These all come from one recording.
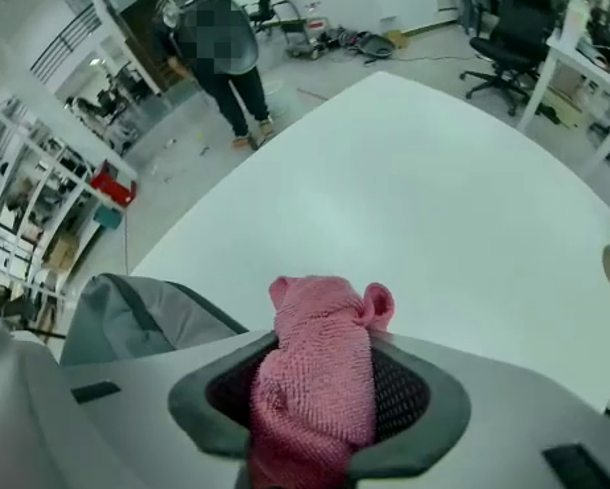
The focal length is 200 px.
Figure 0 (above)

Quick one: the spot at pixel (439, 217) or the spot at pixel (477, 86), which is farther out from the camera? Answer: The spot at pixel (477, 86).
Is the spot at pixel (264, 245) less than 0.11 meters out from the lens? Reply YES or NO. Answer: NO.
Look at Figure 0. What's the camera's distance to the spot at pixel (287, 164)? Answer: 0.279 meters.
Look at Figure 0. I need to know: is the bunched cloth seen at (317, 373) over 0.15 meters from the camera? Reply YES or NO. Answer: NO.
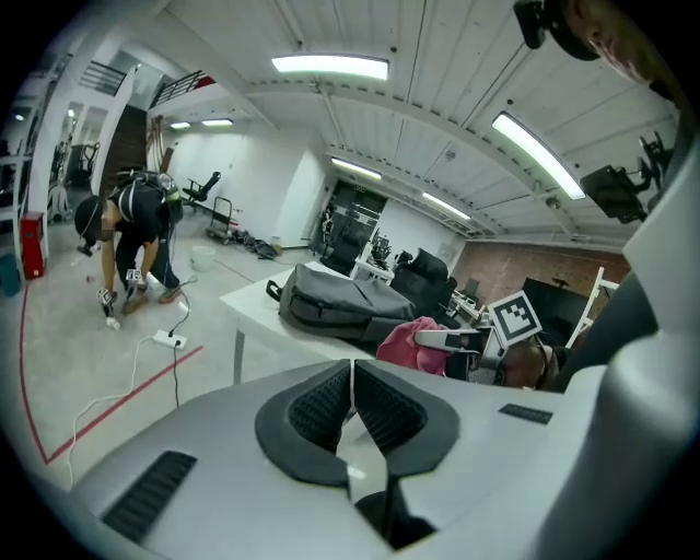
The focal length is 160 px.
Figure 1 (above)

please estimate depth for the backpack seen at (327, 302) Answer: 0.410 meters.
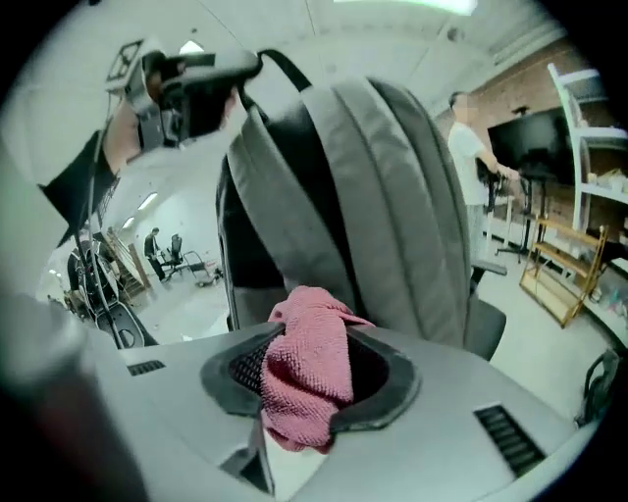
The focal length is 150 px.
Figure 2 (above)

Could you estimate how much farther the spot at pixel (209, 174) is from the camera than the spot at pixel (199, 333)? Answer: 1.380 meters.
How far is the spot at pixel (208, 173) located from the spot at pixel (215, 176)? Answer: 0.243 meters.
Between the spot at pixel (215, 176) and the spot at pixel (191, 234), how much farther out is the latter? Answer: 0.564 meters.
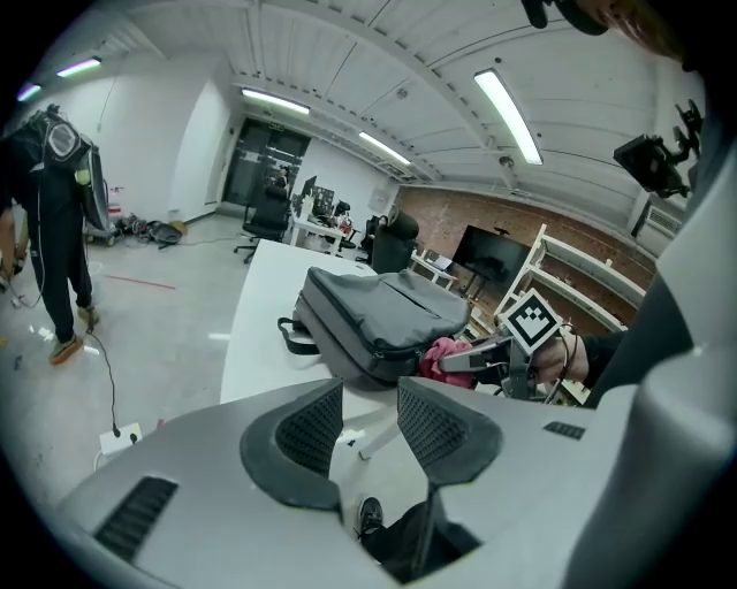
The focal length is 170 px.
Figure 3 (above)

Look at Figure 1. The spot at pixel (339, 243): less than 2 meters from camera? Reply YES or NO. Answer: NO.
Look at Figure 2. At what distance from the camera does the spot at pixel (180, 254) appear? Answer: 3.336 meters.
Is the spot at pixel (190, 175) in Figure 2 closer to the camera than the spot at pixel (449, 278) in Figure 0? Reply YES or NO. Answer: NO.
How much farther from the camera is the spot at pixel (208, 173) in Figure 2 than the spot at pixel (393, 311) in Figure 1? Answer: 2.308 meters.
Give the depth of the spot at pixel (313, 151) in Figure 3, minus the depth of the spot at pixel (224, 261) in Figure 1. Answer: 1.653 meters.
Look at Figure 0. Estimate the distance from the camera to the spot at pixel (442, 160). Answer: 0.207 meters.
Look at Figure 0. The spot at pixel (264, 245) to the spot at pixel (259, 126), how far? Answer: 1.692 meters.
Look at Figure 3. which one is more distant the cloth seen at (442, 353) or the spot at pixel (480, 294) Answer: The spot at pixel (480, 294).
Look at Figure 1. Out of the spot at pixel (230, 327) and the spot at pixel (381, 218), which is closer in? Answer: The spot at pixel (230, 327).
